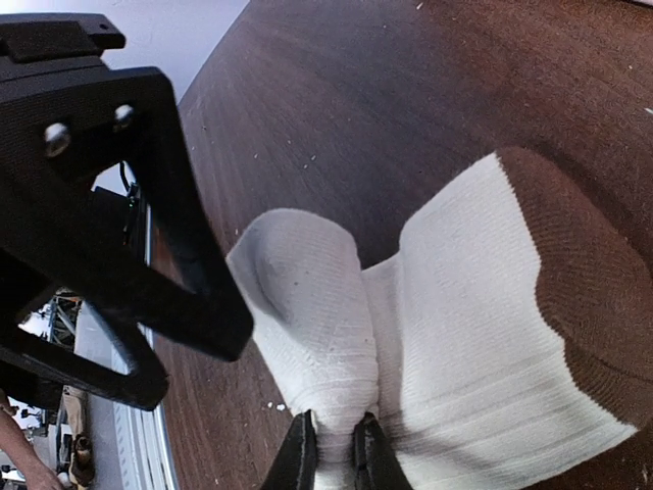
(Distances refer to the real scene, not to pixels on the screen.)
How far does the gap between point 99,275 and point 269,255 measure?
0.04m

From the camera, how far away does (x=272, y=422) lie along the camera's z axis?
118 millimetres

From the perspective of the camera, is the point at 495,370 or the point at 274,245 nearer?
the point at 495,370

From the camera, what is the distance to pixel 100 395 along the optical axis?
0.09 metres

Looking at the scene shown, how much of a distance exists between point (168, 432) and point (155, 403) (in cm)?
10.4

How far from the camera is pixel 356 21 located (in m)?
0.15

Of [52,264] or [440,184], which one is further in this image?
[440,184]

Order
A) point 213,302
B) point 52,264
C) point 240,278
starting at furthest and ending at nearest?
point 240,278 → point 213,302 → point 52,264

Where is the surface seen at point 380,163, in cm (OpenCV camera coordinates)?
(1.6, -2.7, 11.4)

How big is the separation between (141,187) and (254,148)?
110mm

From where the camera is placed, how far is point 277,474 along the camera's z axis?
5.7cm

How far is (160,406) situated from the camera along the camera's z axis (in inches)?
7.68

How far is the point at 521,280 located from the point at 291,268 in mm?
56

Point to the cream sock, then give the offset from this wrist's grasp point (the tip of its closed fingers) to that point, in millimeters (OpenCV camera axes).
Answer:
(460, 337), offset (29, -32, -15)

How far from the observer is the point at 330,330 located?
0.286 ft

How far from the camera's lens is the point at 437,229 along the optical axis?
0.293 ft

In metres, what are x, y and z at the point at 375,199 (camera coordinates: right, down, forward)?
(0.014, -0.014, 0.111)

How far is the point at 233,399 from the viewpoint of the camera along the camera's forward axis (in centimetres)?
13.8
